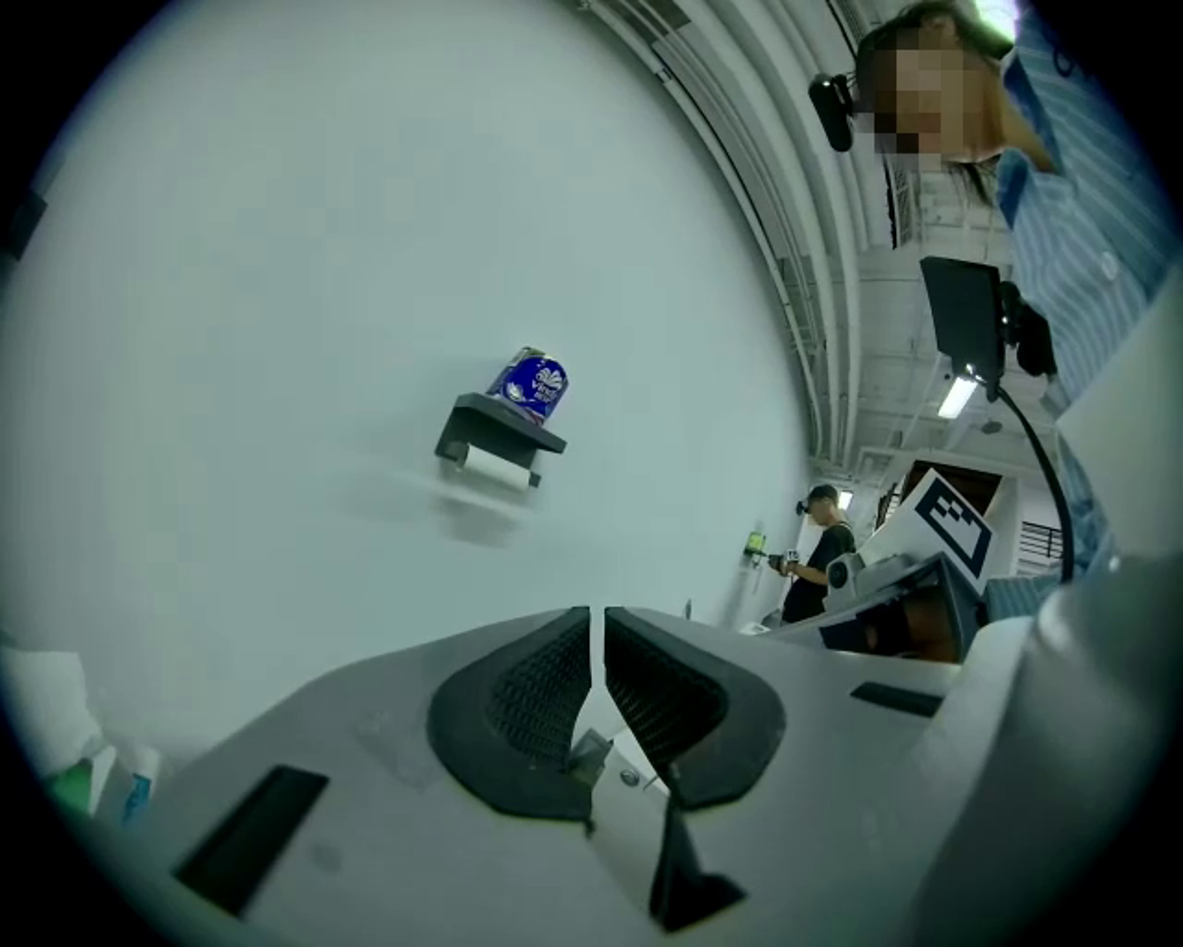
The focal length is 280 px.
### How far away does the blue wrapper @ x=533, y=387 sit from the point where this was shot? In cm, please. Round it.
around 39 centimeters

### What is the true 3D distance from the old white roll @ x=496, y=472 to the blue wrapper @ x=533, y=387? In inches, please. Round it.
around 5 inches

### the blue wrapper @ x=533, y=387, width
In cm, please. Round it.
around 9 centimeters

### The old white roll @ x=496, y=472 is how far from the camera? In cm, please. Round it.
around 37 centimeters

